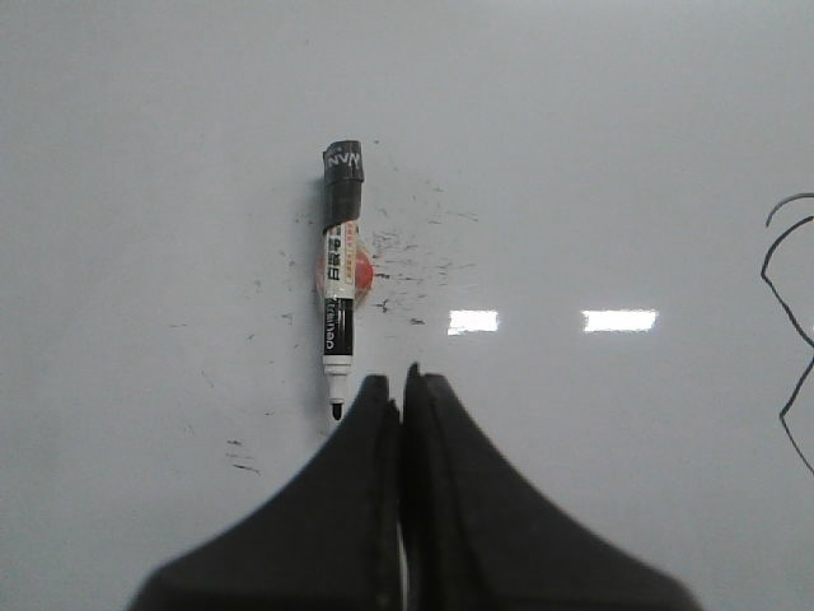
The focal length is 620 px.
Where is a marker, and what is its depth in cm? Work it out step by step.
Position in the image: (344, 155)
Edges: (343, 141), (343, 402)
Span in pixels = 402 − 141 = 261 px
Actual span ≈ 13.0 cm
Depth = focal length × actual span ÷ span in pixels = 620 × 13.0 ÷ 261 = 30.9 cm
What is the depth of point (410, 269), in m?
0.33
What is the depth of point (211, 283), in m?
0.33
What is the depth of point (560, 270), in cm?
33.6
